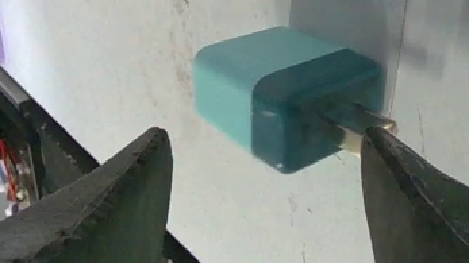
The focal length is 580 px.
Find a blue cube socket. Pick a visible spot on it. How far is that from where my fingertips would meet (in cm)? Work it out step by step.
Where the fingertips would meet: at (264, 138), depth ≈ 14.9 cm
Blue cube socket: at (284, 84), depth ≈ 16.0 cm
Ahead = object depth − fingertip depth = 16.0 − 14.9 = 1.1 cm
Right of the fingertips ≈ 0.5 cm
Down from the fingertips ≈ -1.4 cm
Straight-line distance = √(ahead² + right² + down²) = √(1.1² + 0.5² + (-1.4)²) = 1.8 cm
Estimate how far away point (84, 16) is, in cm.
34.2
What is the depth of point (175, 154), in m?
0.300
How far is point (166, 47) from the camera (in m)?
0.277
